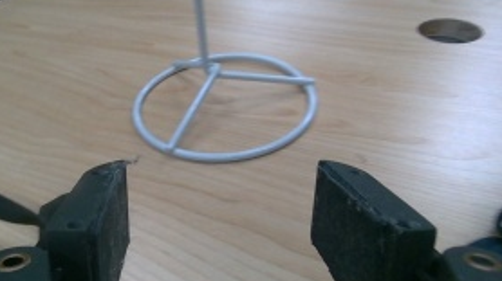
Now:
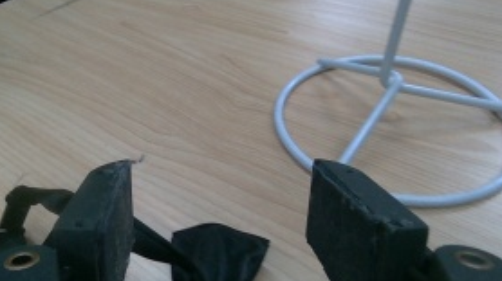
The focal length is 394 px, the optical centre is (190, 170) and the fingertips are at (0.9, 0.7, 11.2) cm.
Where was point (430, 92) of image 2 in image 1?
[253, 76]
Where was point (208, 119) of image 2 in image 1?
[81, 121]
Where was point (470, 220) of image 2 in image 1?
[270, 165]
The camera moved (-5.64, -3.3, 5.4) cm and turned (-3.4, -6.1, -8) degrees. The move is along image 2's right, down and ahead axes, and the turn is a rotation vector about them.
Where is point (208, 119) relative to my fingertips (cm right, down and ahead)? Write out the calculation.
Match in image 1: (81, 121)
Lens distortion: small
Without the rotation = (81, 121) rotated by (3.4, 6.1, 8) degrees = (133, 87)
Disparity in x = 133 − 208 = -75 px
Pixels from centre = 133 − 190 = -57 px
Depth = (focal length × move right − pixels from centre × move ahead) ÷ disparity = (394 × (-5.64) − (-57) × 5.4) ÷ (-75) = (-2222.16 − (-307.8)) ÷ (-75) = -1914.36 ÷ (-75) = 25.5 cm
Right of the camera = (x − centre x) × depth ÷ focal length = (208 − 190) × 25.5 ÷ 394 = 1.2 cm
Down from the camera = (y − centre y) × depth ÷ focal length = (119 − 170) × 25.5 ÷ 394 = -3.3 cm
From the fingertips = (right, down, depth) − fingertips = (1.2, -3.3, 25.5) − (0.9, 0.7, 11.2) = (0.3, -4.0, 14.3) cm
Between the fingers? no
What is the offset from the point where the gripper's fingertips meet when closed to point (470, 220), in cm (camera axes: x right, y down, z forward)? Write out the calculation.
Match in image 1: (270, 165)
Lens distortion: small
Without the rotation = (270, 165) rotated by (3.4, 6.1, 8) degrees = (316, 156)
Disparity in x = 316 − 470 = -154 px
Pixels from centre = 316 − 190 = 126 px
Depth = (focal length × move right − pixels from centre × move ahead) ÷ disparity = (394 × (-5.64) − 126 × 5.4) ÷ (-154) = (-2222.16 − 680.4) ÷ (-154) = -2902.56 ÷ (-154) = 18.8 cm
Right of the camera = (x − centre x) × depth ÷ focal length = (470 − 190) × 18.8 ÷ 394 = 13.4 cm
Down from the camera = (y − centre y) × depth ÷ focal length = (220 − 170) × 18.8 ÷ 394 = 2.4 cm
From the fingertips = (right, down, depth) − fingertips = (13.4, 2.4, 18.8) − (0.9, 0.7, 11.2) = (12.5, 1.7, 7.6) cm
Between the fingers? no
